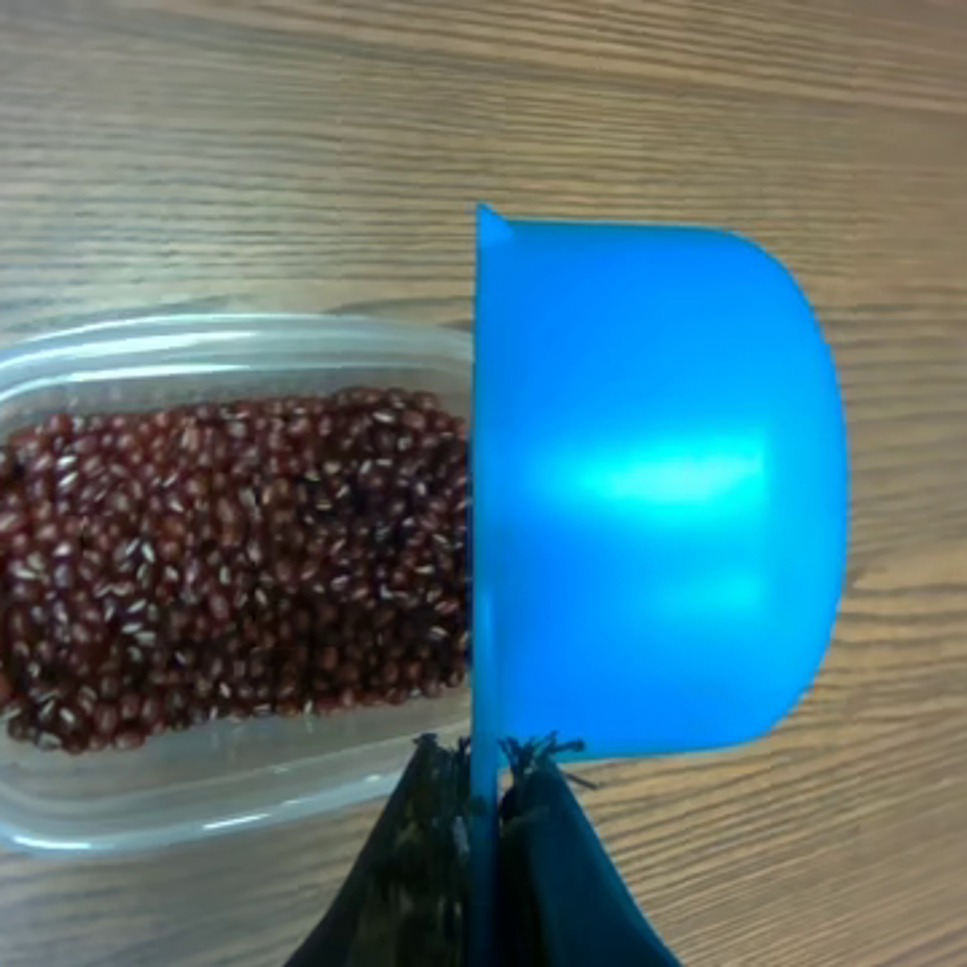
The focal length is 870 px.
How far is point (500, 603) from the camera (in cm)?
9.9
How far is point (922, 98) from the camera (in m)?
0.39
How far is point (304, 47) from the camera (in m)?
0.28
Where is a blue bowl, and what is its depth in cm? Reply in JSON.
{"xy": [659, 433], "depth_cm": 10.1}
